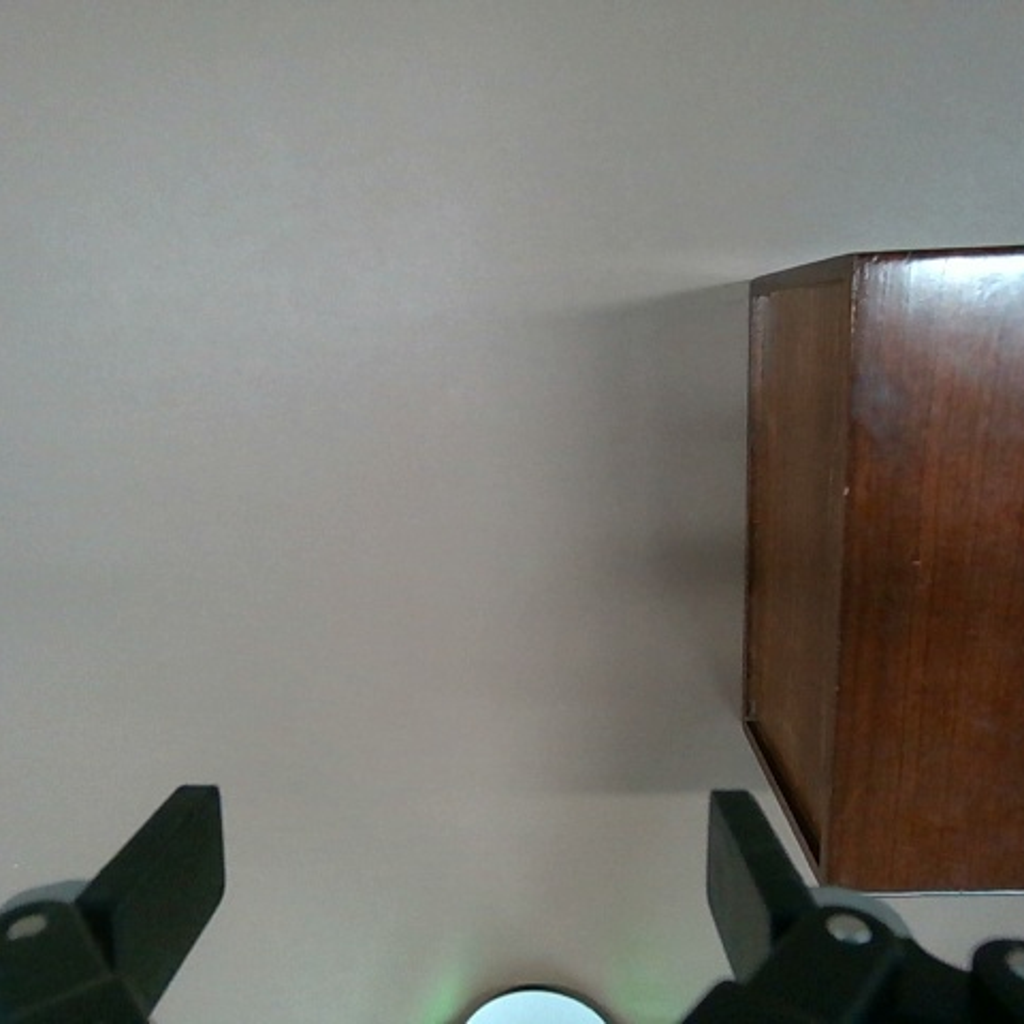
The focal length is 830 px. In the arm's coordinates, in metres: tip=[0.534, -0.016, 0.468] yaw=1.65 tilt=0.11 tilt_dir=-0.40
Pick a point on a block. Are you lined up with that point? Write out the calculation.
Block: pixel (967, 673)
Going straight down, the gripper lands at: (533, 488)
Error right in the image ≈ 0.229 m
Error up in the image ≈ -0.069 m
Image right, in the arm's axes = (cos(yaw), sin(yaw)) = (cos(1.65), sin(1.65)) = (-0.079, 0.997)
Image up, in the arm's axes = (-sin(yaw), cos(yaw)) = (-0.997, -0.079)
Move = error right × image right + error up × image up = 0.229 × (-0.079, 0.997) + (-0.069) × (-0.997, -0.079) = (0.051, 0.234) m
New position = tip + move = (0.534, -0.016) + (0.051, 0.234) = (0.585, 0.218) m
Distance to move = √(0.051² + 0.234²) = 0.239 m
Lined up (within 0.02 m)? 0.239 ≥ 0.02, so no
